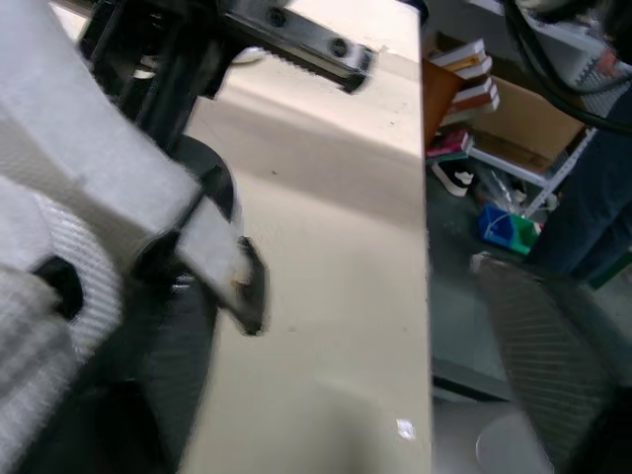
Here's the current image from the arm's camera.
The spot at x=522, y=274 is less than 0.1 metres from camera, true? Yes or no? yes
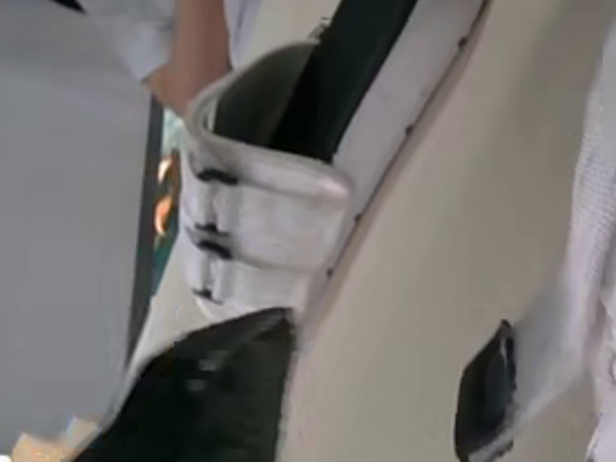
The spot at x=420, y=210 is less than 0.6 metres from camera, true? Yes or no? yes
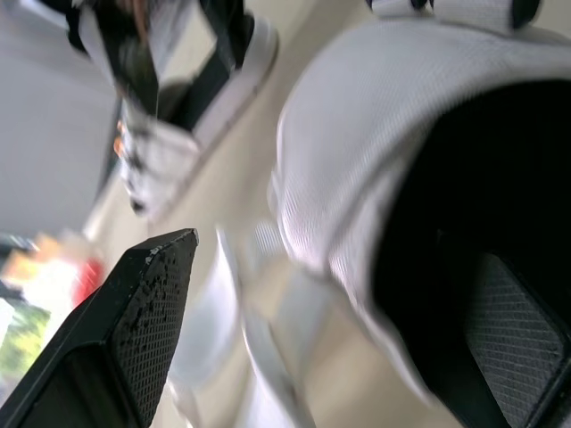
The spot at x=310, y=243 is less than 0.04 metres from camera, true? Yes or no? no
